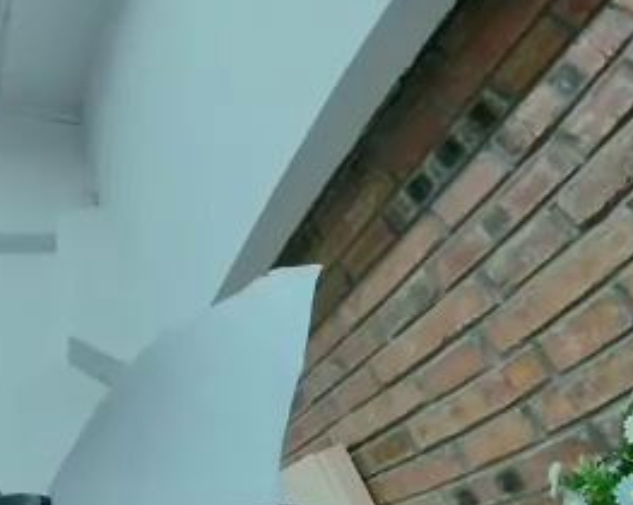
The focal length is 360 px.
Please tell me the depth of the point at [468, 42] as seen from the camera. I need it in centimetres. It's roughly 48.7 centimetres from the lens.
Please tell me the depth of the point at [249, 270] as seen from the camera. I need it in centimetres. It's roughly 67.4 centimetres from the lens.
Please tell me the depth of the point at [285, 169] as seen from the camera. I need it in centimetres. It's roughly 53.6 centimetres from the lens.
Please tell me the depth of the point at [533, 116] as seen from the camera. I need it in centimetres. It's roughly 42.8 centimetres from the lens.
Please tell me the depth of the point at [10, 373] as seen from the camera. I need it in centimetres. It's roughly 76.4 centimetres from the lens.
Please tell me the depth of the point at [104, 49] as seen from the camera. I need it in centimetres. It's roughly 141.2 centimetres from the lens.
